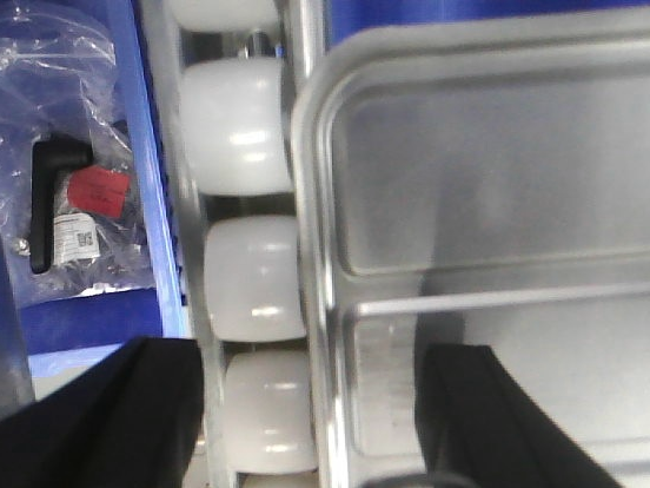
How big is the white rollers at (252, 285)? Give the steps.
Physical size: about 2.8 cm
Opposite edges: (247, 217), (257, 342)
Size in pixels = sqrt((257 - 247)^2 + (342 - 217)^2) = 125 px
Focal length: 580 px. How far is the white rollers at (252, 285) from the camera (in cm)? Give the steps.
Distance = focal length * physical size / size in pixels = 580 * 2.8 / 125 = 13.0 cm
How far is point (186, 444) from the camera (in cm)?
10.5
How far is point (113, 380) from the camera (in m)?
0.097
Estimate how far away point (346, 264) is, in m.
0.119
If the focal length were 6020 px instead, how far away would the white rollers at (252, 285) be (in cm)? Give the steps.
Distance = focal length * physical size / size in pixels = 6020 * 2.8 / 125 = 134.8 cm
